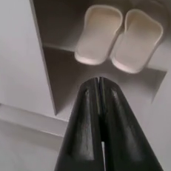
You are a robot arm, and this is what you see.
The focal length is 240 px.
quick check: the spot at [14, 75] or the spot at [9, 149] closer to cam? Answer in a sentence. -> Between the spot at [9, 149] and the spot at [14, 75], the nearer to the camera turns out to be the spot at [14, 75].
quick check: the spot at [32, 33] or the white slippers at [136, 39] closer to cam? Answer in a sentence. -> Between the white slippers at [136, 39] and the spot at [32, 33], the nearer to the camera turns out to be the spot at [32, 33].
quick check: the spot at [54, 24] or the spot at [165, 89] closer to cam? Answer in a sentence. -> Between the spot at [165, 89] and the spot at [54, 24], the nearer to the camera turns out to be the spot at [165, 89].
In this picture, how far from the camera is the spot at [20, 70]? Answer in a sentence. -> As far as I can tell, the spot at [20, 70] is 0.575 m from the camera.
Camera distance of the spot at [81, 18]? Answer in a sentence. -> The spot at [81, 18] has a depth from the camera of 0.619 m.
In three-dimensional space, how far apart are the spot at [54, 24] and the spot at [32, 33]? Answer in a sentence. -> The straight-line distance between the spot at [54, 24] and the spot at [32, 33] is 0.162 m.
